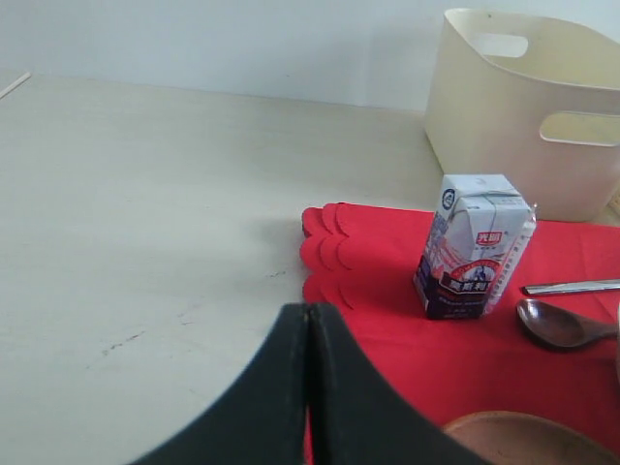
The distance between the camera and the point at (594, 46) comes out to 55 cm.
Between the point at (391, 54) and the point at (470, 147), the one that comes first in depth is the point at (470, 147).
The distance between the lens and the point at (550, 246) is 43 cm.
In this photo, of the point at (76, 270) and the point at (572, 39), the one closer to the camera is the point at (76, 270).
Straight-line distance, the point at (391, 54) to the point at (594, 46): 23 cm.
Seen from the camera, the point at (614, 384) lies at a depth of 32 cm.
